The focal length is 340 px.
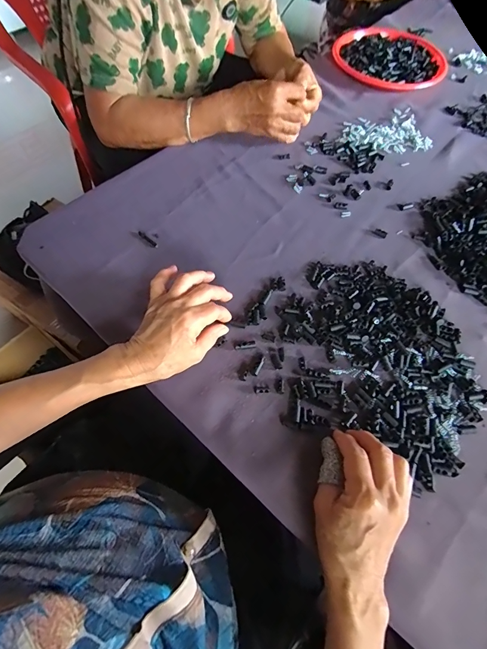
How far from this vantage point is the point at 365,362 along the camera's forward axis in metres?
0.39

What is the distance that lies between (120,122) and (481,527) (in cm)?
71.4

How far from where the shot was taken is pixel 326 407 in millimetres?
368

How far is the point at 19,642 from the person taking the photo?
181 millimetres

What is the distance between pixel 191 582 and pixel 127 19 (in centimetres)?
69.9

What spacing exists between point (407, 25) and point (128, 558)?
1207 millimetres

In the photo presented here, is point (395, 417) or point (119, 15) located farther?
point (119, 15)

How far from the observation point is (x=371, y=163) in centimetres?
57.3

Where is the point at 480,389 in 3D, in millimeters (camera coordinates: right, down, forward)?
(268, 73, 386)

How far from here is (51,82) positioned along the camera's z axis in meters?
0.73

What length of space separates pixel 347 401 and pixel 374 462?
0.08 metres

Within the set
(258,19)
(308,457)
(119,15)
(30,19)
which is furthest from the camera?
(30,19)

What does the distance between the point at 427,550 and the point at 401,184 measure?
50.4 centimetres

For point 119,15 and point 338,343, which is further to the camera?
point 119,15

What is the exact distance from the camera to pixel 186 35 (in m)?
0.61

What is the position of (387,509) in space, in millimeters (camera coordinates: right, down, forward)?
(113, 146, 269)

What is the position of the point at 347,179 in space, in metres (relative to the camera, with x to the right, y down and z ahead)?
(0.168, -0.235, 0.550)

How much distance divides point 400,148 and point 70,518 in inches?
27.66

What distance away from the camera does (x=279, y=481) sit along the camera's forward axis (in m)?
0.33

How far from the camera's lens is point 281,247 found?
47.7 cm

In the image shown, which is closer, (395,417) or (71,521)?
(71,521)

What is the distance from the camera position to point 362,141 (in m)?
0.60

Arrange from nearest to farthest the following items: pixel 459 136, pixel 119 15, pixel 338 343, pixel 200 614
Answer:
pixel 200 614
pixel 338 343
pixel 119 15
pixel 459 136
